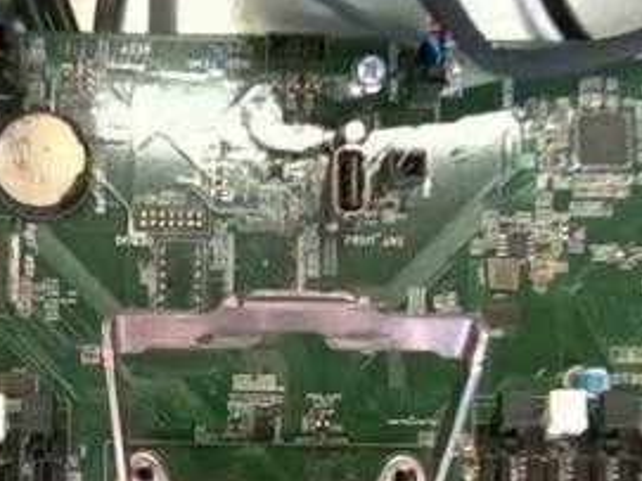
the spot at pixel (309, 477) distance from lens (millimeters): 199
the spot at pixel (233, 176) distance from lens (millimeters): 210
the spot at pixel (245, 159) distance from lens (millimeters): 211
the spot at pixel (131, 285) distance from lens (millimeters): 203
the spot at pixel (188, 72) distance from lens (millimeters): 213
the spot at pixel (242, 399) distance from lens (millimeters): 201
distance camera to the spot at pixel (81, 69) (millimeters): 211
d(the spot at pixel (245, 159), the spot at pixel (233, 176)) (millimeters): 5
